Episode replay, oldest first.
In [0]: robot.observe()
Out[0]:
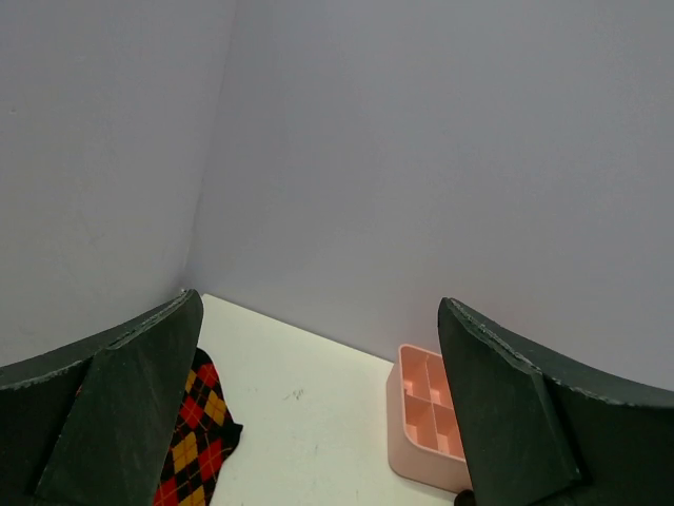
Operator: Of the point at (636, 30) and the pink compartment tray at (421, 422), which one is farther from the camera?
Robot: pink compartment tray at (421, 422)
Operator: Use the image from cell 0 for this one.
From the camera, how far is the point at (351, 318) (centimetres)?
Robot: 83.5
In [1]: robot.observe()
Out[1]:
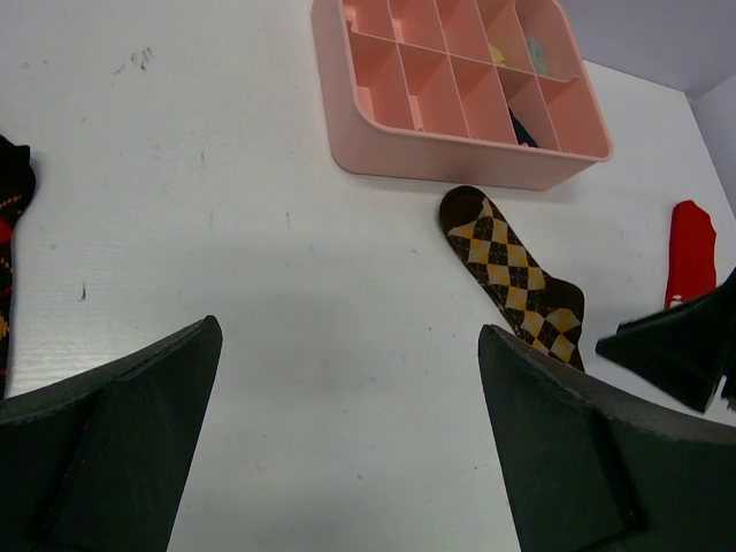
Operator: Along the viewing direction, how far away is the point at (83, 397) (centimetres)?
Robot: 8.2
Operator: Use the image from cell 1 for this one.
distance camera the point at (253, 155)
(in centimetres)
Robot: 39.9
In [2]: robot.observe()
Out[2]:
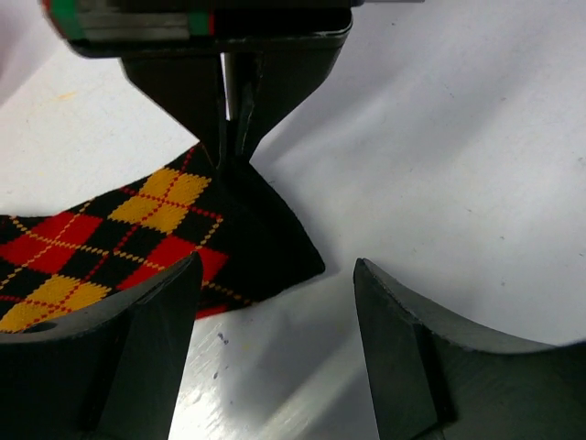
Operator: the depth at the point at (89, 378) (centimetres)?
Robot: 6.8
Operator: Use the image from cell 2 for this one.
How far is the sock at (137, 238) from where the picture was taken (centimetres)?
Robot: 17.9
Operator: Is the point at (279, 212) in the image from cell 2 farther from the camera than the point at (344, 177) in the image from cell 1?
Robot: no
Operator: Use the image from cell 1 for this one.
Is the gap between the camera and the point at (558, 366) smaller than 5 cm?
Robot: no
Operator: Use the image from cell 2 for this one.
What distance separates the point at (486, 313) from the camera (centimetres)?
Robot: 14.0
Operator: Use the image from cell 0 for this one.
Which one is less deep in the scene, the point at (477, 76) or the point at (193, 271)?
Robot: point at (477, 76)
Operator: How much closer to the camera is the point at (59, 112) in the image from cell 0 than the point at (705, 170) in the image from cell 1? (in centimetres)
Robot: 37.2
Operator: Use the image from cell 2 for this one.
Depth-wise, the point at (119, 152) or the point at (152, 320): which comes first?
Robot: point at (152, 320)
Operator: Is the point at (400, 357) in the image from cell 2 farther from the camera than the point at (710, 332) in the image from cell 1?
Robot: no
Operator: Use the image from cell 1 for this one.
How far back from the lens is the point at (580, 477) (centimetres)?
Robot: 7.9
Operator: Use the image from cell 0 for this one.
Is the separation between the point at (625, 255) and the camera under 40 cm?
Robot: no
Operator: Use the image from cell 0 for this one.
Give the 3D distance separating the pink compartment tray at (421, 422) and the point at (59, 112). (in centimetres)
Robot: 66.6
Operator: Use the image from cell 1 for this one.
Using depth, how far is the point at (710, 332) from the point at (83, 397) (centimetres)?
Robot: 32.7
